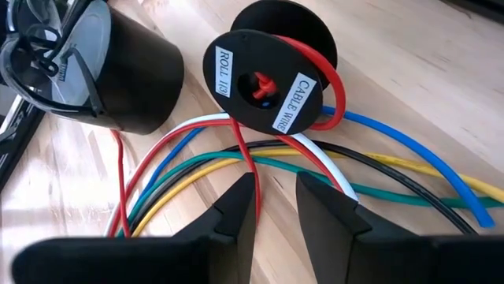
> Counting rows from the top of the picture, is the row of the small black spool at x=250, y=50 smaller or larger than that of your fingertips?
Smaller
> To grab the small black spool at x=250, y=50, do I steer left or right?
Left
